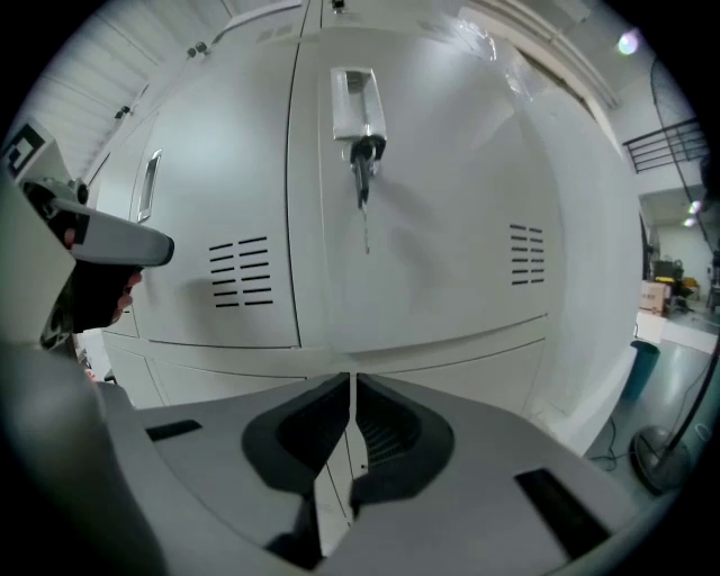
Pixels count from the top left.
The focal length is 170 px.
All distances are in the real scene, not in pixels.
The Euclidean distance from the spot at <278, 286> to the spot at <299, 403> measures ten centimetres.
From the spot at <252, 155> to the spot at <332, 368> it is twenty-two centimetres.
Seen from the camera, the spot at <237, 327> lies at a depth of fourteen centimetres.
